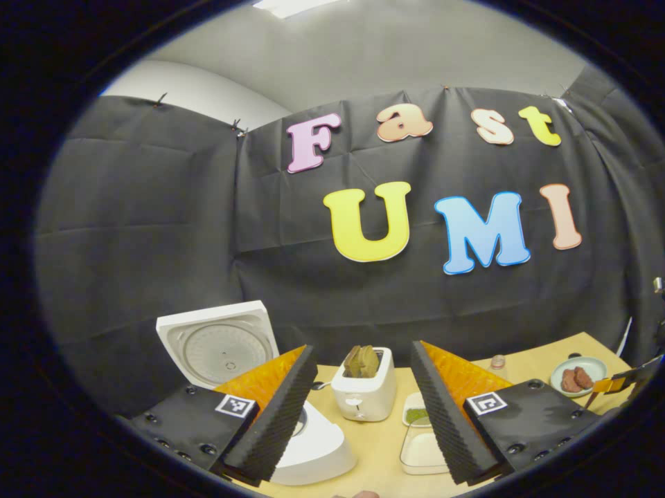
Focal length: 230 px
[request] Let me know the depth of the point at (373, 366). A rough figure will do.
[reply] It's roughly 51 centimeters from the lens.
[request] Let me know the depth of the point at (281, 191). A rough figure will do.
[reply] It's roughly 99 centimeters from the lens.
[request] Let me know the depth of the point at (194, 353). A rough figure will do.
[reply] It's roughly 35 centimeters from the lens.
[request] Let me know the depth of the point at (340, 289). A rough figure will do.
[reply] It's roughly 88 centimeters from the lens.
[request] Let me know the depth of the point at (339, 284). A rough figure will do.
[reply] It's roughly 88 centimeters from the lens.
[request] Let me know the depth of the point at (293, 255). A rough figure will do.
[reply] It's roughly 95 centimeters from the lens.
